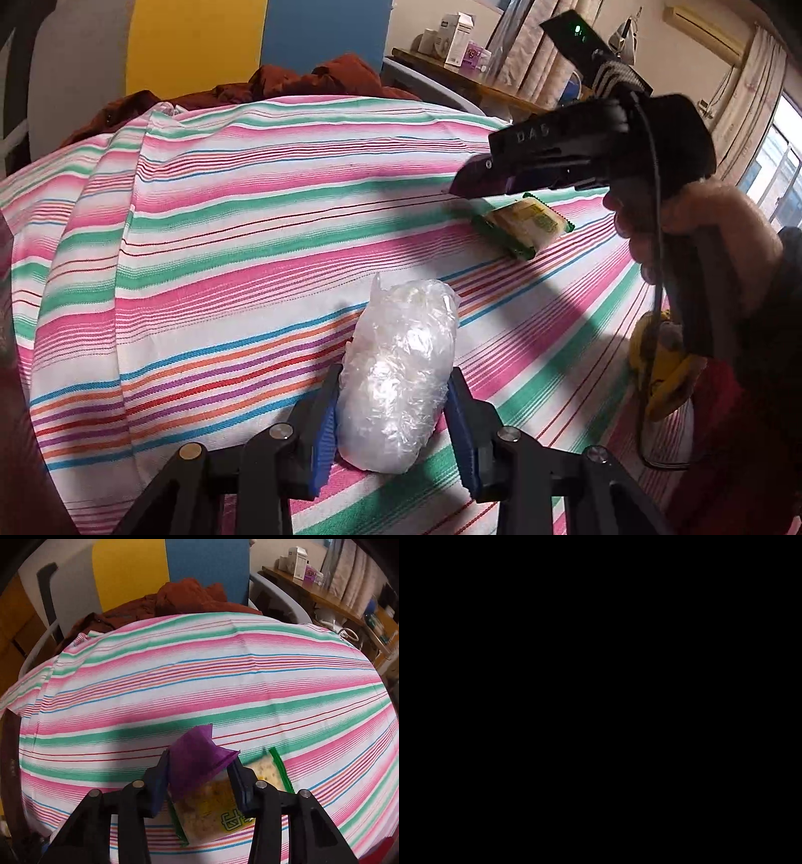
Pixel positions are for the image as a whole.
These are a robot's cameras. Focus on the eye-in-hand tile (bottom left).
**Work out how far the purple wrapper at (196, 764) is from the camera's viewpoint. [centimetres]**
10.1 cm.

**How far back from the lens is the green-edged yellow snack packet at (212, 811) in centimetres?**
9.9 cm.

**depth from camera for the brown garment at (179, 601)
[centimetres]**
23.1 cm.

